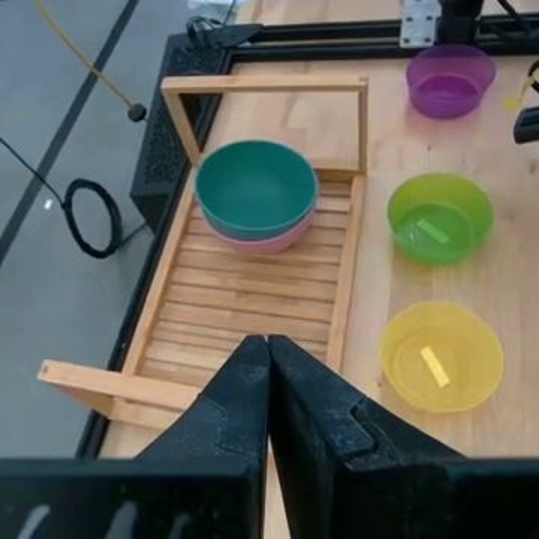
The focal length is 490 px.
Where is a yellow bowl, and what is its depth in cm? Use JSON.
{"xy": [442, 352], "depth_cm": 53.6}
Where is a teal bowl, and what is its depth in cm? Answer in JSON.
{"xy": [255, 189], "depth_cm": 62.5}
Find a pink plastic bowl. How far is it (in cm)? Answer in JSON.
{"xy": [452, 69], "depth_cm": 71.2}
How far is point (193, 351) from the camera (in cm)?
60.0
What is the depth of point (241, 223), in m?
0.608
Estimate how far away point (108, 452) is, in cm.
55.7
